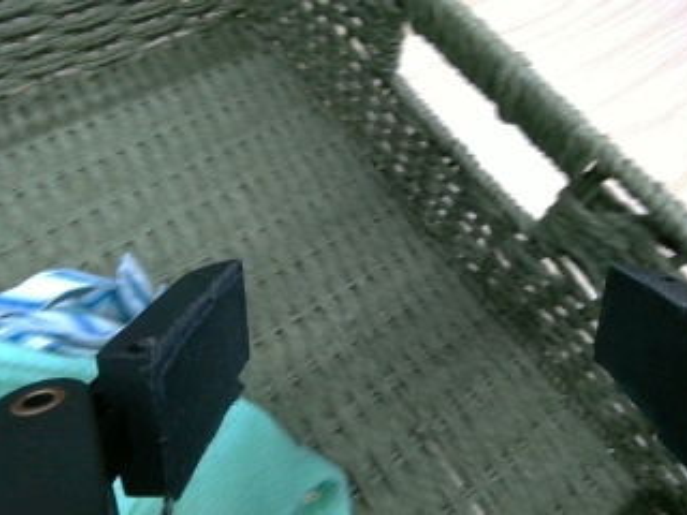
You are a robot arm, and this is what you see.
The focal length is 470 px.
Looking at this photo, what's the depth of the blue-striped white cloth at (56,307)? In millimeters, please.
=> Approximately 180 millimeters.
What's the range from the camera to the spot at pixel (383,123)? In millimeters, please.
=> Approximately 213 millimeters.
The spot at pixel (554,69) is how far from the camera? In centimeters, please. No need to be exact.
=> Approximately 29 centimeters.
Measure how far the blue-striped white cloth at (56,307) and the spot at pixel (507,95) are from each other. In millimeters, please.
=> Approximately 173 millimeters.
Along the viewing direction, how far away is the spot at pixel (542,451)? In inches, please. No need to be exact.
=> Approximately 7 inches.
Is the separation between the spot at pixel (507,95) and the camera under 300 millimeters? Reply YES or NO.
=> YES.
